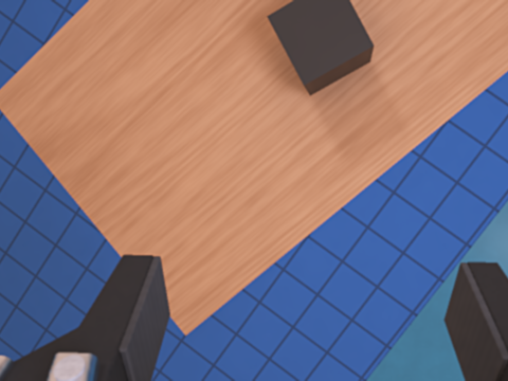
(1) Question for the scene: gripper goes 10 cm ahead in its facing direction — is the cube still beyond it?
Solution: yes
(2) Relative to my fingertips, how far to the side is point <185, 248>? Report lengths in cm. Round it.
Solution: 10 left
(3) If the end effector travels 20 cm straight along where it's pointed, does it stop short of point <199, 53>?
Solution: yes
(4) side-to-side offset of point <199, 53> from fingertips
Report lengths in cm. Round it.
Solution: 8 left
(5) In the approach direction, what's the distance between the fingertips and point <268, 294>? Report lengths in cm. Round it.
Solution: 22
